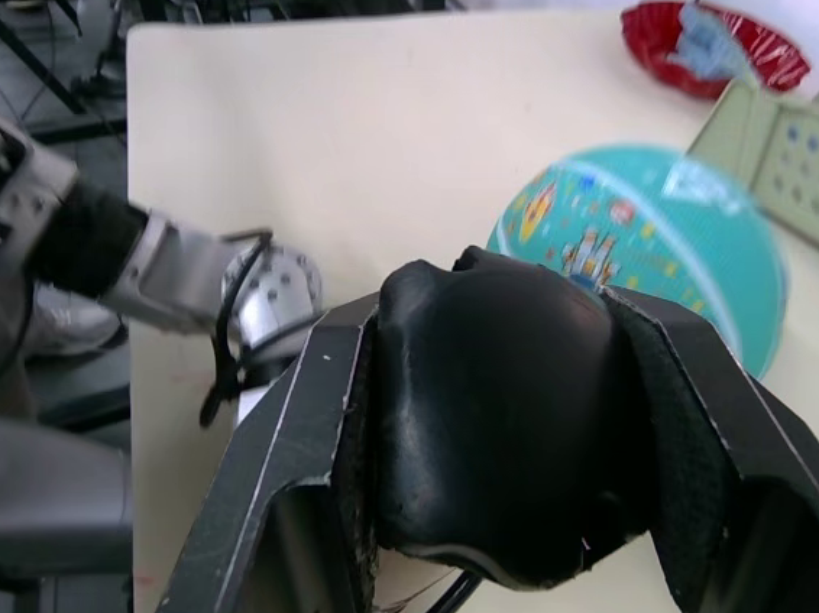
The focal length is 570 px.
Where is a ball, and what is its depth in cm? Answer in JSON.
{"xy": [646, 219], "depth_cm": 26.3}
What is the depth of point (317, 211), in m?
0.483
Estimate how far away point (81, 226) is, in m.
0.281
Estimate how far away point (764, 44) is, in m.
0.701
